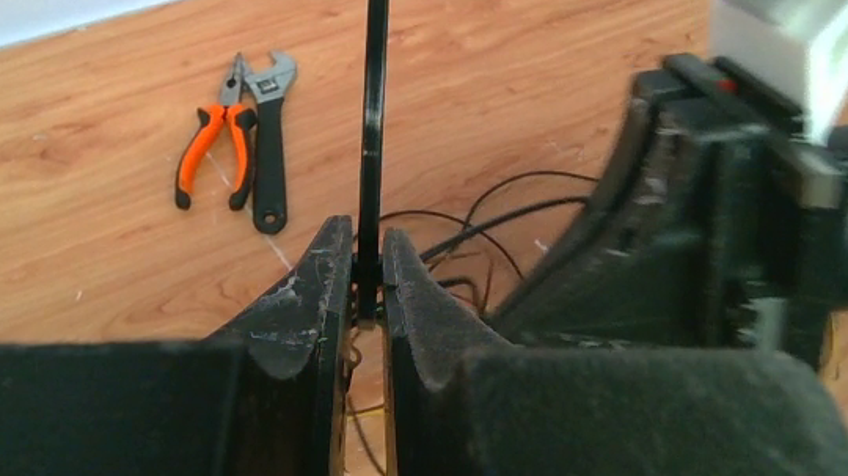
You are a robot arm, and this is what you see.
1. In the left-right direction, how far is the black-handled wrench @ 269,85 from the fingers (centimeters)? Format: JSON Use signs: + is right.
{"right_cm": -9.0}
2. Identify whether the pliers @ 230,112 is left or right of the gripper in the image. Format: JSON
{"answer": "left"}
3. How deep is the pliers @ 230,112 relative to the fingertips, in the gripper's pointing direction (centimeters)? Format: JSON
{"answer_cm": 26.1}
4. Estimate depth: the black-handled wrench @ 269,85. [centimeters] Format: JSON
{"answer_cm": 52.4}
